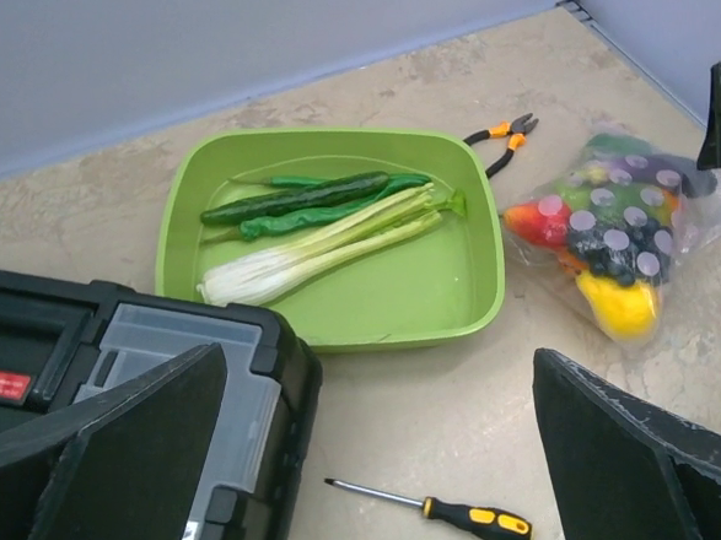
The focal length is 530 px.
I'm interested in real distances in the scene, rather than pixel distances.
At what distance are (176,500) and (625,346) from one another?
58.7 cm

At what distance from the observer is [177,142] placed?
0.743 m

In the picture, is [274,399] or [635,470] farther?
[274,399]

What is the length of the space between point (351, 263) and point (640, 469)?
56.4 centimetres

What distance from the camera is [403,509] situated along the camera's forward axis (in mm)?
506

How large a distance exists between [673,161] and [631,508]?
629mm

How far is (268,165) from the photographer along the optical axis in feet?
2.242

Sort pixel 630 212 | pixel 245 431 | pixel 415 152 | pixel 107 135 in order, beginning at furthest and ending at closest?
pixel 107 135 → pixel 415 152 → pixel 630 212 → pixel 245 431

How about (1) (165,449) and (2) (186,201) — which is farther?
(2) (186,201)

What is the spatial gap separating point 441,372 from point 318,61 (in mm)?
512

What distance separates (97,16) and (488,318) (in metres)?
0.556

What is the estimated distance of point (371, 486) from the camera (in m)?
0.517

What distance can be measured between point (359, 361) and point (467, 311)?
13.6 centimetres

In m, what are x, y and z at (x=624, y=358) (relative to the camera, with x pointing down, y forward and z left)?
(0.102, 0.583, -0.303)

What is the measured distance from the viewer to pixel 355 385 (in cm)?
56.8

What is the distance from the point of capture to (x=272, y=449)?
368mm

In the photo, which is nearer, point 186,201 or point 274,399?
point 274,399

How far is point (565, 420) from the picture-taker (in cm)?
11.4

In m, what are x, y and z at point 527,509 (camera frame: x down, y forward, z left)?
(0.234, 0.504, -0.163)

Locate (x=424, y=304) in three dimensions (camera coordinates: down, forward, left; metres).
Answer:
(0.041, 0.612, -0.075)

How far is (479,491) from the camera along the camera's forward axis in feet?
1.684

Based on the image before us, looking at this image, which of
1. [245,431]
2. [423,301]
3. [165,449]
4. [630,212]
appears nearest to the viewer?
[165,449]

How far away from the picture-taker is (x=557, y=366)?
121 mm
